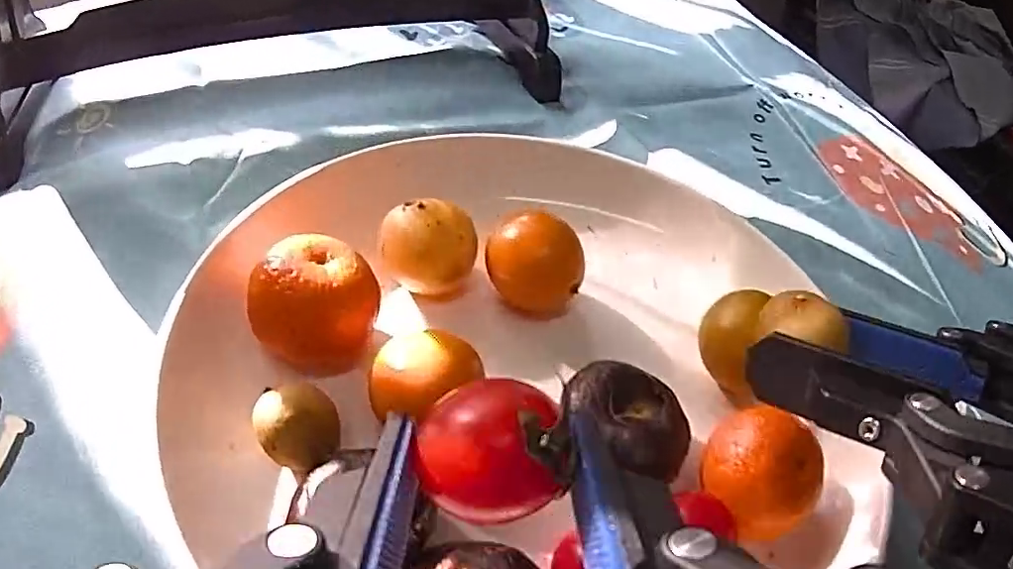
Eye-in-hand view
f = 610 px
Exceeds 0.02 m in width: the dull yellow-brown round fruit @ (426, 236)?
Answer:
Yes.
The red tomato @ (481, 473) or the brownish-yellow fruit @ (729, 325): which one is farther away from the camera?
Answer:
The brownish-yellow fruit.
